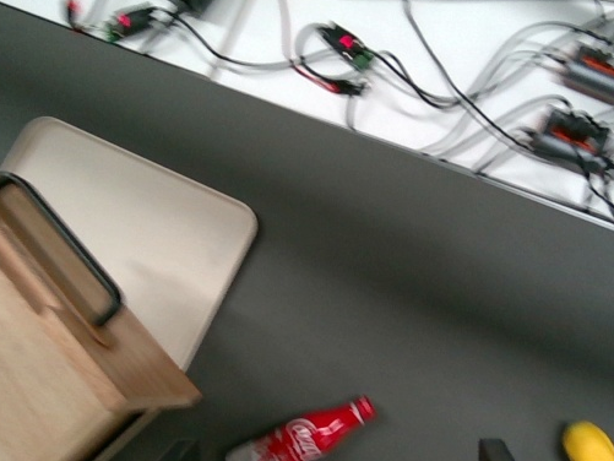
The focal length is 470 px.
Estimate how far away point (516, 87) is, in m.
0.690
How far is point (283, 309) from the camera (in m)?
0.649
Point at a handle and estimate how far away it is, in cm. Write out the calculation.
Location: (55, 248)
Edges: (36, 259), (71, 231)
Span in pixels = √((71 - 36)² + (259 - 231)²) = 45 px
Real span ≈ 3.4 cm
Distance from the camera = focal length · real span / span in pixels = 470 · 3.4 / 45 = 35.5 cm
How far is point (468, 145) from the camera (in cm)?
68.1
